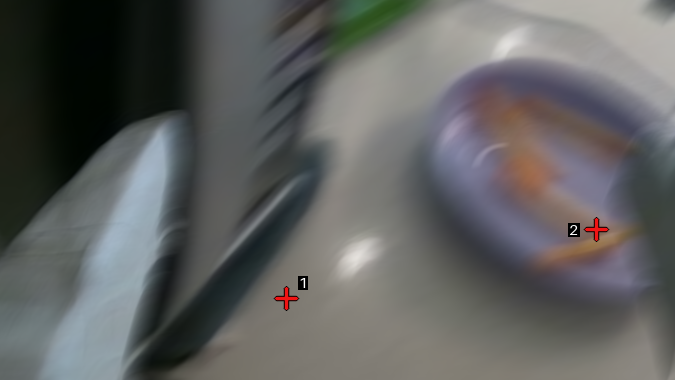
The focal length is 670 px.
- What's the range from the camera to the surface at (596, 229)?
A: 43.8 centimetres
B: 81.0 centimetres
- A: 43.8 centimetres
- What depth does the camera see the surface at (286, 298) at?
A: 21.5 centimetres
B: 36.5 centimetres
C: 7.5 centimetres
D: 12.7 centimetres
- B: 36.5 centimetres
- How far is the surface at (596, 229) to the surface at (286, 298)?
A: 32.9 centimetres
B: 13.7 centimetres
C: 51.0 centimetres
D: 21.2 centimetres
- D: 21.2 centimetres
